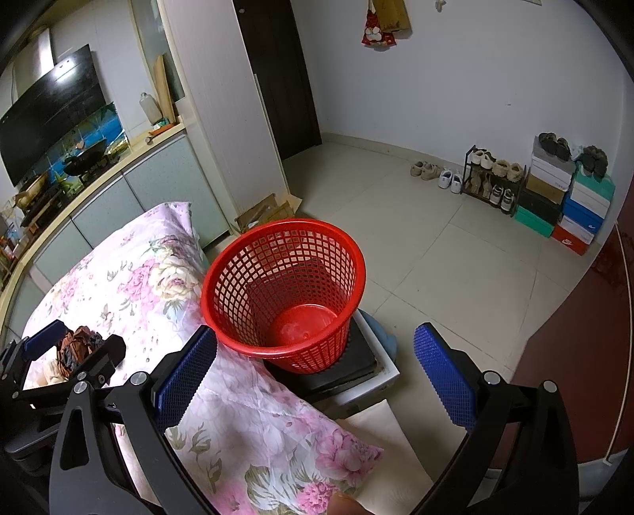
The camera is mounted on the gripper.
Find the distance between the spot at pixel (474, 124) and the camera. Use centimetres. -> 118 centimetres.
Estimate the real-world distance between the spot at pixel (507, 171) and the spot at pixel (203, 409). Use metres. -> 1.63 metres.
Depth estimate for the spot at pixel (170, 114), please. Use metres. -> 0.90 metres.
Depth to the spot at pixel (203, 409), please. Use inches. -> 7 inches.
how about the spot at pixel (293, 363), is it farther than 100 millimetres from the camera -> Yep.
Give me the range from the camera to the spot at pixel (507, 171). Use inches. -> 40 inches.
